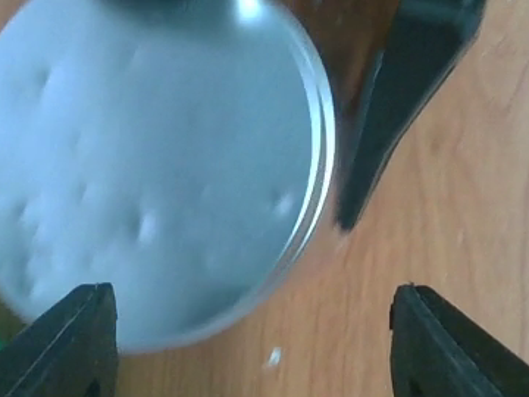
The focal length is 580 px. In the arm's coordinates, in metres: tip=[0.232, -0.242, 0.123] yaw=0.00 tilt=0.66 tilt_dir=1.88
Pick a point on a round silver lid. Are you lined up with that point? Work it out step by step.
Round silver lid: pixel (147, 140)
Spot straight below the gripper: (274, 309)
Offset right in the image ≈ -0.025 m
Offset up in the image ≈ 0.033 m
Image right, in the arm's axes = (cos(yaw), sin(yaw)) = (cos(0.00), sin(0.00)) = (1.000, 0.000)
Image up, in the arm's axes = (-sin(yaw), cos(yaw)) = (0.000, 1.000)
Move = offset right × image right + offset up × image up = -0.025 × (1.000, 0.000) + 0.033 × (0.000, 1.000) = (-0.025, 0.033) m
Target = tip + move = (0.232, -0.242) + (-0.025, 0.033) = (0.207, -0.209) m
Length of the move = √((-0.025)² + 0.033²) = 0.041 m
Lined up (within 0.02 m)? 0.041 ≥ 0.02, so no
